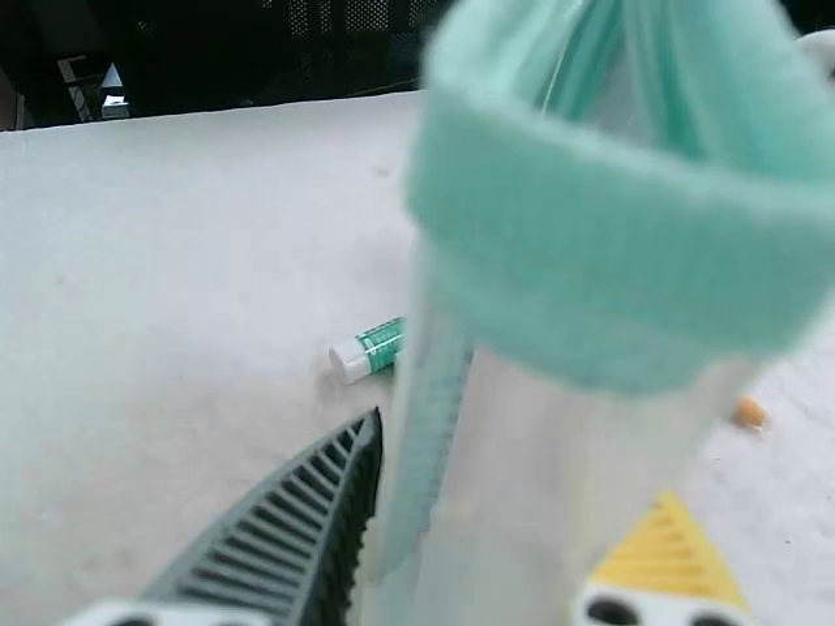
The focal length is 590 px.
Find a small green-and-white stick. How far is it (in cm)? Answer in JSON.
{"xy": [367, 351], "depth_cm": 27.8}
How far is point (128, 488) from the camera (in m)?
0.244
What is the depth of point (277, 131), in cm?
43.3
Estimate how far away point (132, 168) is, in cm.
39.1
